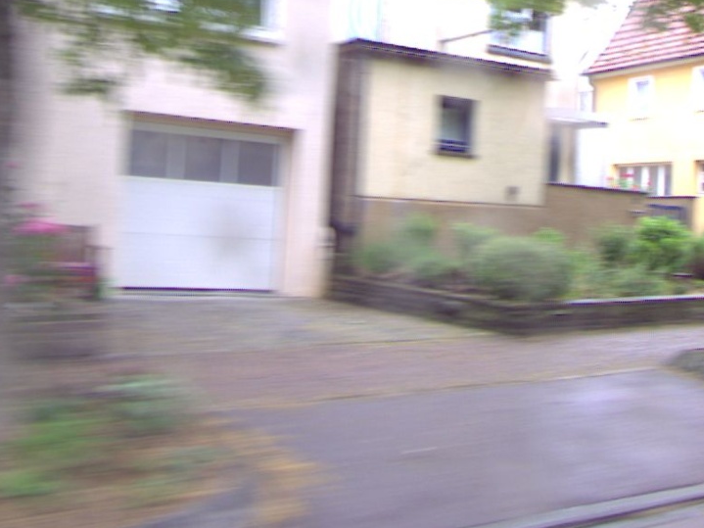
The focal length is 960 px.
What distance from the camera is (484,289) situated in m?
12.0

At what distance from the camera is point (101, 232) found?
12303 mm

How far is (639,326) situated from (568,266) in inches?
41.6

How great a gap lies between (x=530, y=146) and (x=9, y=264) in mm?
12006

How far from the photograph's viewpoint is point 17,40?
4809mm

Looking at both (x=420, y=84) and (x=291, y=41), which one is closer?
(x=291, y=41)

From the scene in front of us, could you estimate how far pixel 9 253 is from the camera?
4.87 metres

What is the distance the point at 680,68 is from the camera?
27.7 meters

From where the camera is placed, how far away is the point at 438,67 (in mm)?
14726

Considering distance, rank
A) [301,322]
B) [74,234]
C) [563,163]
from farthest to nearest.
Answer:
[563,163]
[74,234]
[301,322]

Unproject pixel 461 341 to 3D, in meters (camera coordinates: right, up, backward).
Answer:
(1.08, -0.73, -9.65)

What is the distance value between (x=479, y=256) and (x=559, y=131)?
1019 centimetres

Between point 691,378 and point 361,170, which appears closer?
point 691,378

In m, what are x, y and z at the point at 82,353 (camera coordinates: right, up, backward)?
(-2.26, -0.71, -8.10)

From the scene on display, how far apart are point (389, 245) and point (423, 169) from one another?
2.03m

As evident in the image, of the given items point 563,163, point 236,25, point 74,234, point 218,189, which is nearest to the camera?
point 236,25

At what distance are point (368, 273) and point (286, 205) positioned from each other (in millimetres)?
1514

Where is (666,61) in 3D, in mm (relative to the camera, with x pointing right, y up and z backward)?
(9213, 5724, -28193)

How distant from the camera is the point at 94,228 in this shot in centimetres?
1227

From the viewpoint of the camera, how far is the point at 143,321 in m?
9.86

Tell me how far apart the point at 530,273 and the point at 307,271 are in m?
3.88

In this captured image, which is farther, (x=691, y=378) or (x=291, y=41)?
(x=291, y=41)

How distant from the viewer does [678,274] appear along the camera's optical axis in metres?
14.6
